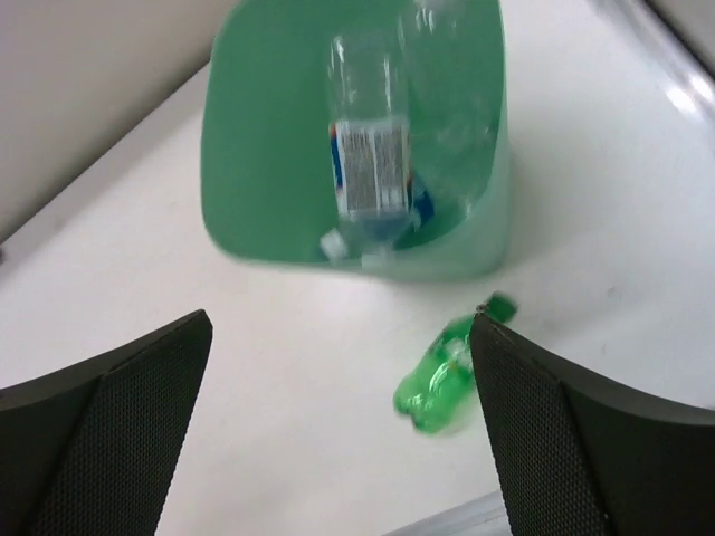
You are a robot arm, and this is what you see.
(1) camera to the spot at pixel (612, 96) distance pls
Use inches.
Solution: 17.4 inches.
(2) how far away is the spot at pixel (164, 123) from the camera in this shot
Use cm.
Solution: 69.0 centimetres.
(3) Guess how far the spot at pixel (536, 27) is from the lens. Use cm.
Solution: 47.7 centimetres.
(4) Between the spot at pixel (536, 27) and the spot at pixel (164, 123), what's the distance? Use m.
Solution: 0.548 metres.
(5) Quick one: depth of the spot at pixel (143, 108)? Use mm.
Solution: 707 millimetres.
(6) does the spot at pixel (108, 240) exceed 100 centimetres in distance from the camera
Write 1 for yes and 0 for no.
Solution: 0
